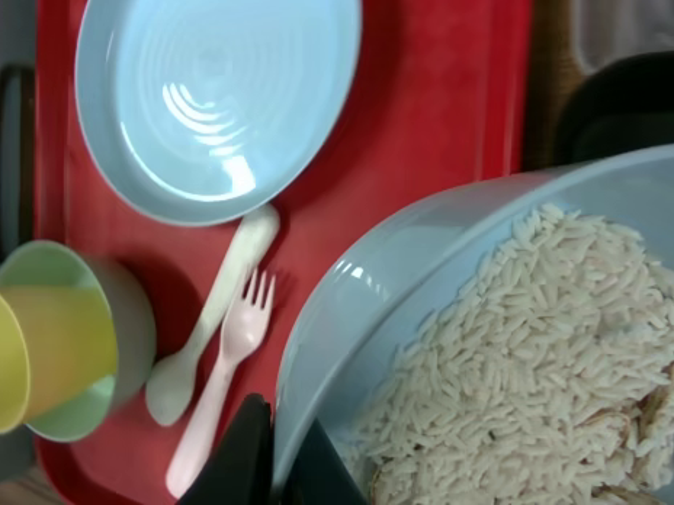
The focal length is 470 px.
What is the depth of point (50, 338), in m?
0.233
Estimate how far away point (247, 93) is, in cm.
25.8
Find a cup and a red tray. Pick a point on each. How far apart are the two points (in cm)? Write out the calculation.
Cup: at (28, 344), depth ~ 22.3 cm
Red tray: at (426, 137), depth ~ 21.7 cm
Gap across the image ~ 21.1 cm
Depth gap = 22.3 - 21.7 = 0.6 cm
Distance = sqrt(gap across the image**2 + depth gap**2) = sqrt(21.1**2 + 0.6**2) = 21.1 cm
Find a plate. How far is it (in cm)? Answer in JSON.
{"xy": [215, 61], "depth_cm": 26.7}
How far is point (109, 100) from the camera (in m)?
0.299
